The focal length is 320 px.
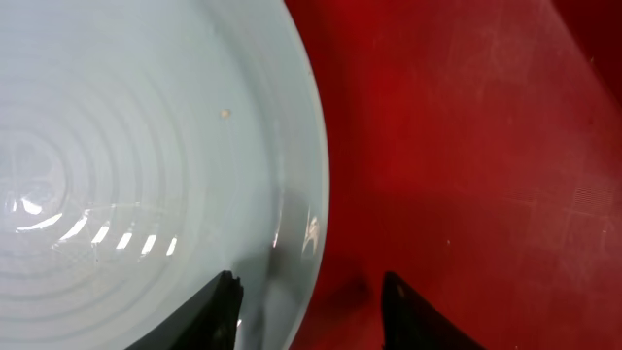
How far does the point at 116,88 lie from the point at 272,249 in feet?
0.215

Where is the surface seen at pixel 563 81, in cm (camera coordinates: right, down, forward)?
(8.1, -3.1, 10.1)

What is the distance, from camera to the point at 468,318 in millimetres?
106

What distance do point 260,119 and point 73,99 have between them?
5.6cm

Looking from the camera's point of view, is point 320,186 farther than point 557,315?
No

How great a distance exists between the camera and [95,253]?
96mm

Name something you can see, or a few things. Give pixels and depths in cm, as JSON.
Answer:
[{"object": "plate", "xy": [146, 116], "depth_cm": 9.2}]

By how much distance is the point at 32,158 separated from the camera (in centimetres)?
9.4

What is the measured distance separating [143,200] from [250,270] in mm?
38

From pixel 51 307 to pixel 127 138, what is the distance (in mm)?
60

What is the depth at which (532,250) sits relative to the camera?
10.5 centimetres

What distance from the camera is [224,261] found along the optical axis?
9.6cm

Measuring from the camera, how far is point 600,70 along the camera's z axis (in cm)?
9.9

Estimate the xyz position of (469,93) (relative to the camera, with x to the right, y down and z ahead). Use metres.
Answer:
(0.050, -0.026, 0.100)

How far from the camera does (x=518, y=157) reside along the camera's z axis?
0.102m

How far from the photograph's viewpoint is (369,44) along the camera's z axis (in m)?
0.098
